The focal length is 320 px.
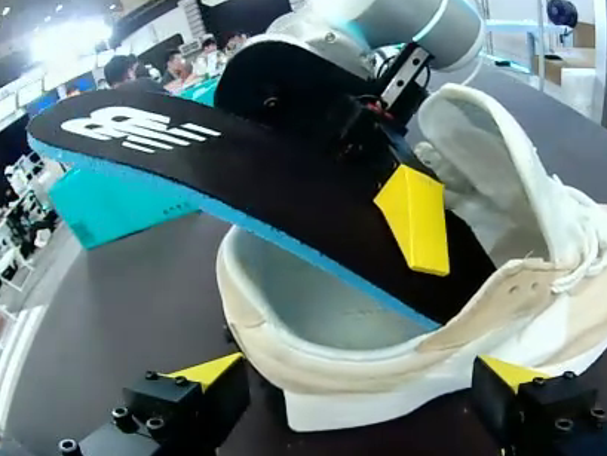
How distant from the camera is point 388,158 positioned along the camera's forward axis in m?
0.134

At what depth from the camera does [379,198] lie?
125 mm

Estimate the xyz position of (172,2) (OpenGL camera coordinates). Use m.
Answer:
(-3.029, 4.706, -4.970)

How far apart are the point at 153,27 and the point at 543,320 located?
7.479m

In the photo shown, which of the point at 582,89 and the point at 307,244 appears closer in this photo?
the point at 307,244

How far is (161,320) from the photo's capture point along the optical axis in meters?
0.292

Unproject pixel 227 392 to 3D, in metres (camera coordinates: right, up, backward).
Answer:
(-0.026, -0.051, -0.088)

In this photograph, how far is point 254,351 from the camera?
131mm

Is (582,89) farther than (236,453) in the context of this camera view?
Yes

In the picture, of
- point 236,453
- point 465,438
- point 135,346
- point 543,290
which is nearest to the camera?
point 543,290

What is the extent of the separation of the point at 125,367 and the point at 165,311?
76 mm

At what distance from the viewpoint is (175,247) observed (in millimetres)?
390

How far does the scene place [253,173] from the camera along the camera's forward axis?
0.362 ft

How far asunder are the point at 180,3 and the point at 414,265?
7344 millimetres

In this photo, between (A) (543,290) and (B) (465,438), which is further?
(B) (465,438)

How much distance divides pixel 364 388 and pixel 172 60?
150.59 inches

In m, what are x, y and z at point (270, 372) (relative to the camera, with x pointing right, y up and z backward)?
(-0.017, -0.065, -0.133)

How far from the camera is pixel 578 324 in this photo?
0.106m

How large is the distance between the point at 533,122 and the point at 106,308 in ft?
2.205

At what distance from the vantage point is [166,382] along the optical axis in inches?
2.89

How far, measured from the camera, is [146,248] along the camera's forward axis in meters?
0.416

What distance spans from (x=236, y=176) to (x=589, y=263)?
15.5 centimetres

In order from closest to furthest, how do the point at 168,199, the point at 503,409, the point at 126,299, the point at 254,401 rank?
the point at 503,409, the point at 254,401, the point at 126,299, the point at 168,199
